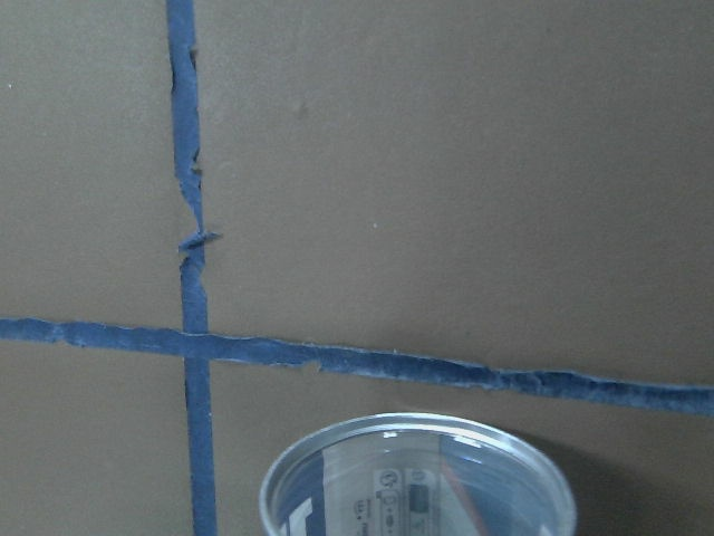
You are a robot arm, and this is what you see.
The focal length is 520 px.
[request] What is the depth value of the spot at (131, 386)?
[reply] 20 cm
[request] camera to the spot at (310, 211) distance pls
[reply] 17 cm
[request] What depth does the camera see the spot at (565, 54) at?
[reply] 14 cm
